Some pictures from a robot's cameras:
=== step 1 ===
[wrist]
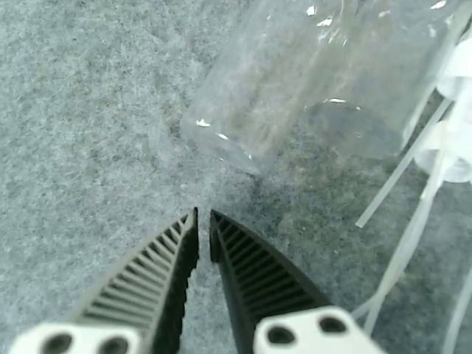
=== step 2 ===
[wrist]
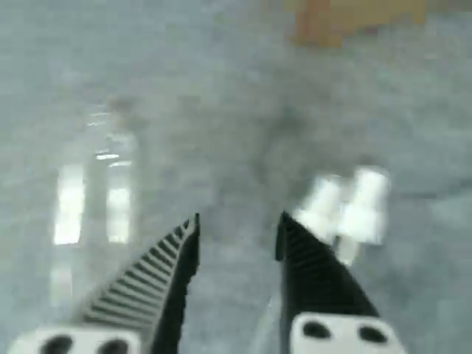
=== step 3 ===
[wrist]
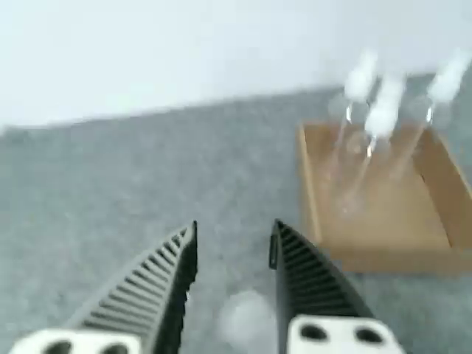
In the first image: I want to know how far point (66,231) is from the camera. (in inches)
It's 6.1 inches away.
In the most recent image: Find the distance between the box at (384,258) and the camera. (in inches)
I'd say 11.8 inches.
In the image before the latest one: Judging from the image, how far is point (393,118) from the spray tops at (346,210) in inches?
Looks like 2.3 inches.
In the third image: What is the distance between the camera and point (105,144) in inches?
Its depth is about 18.7 inches.
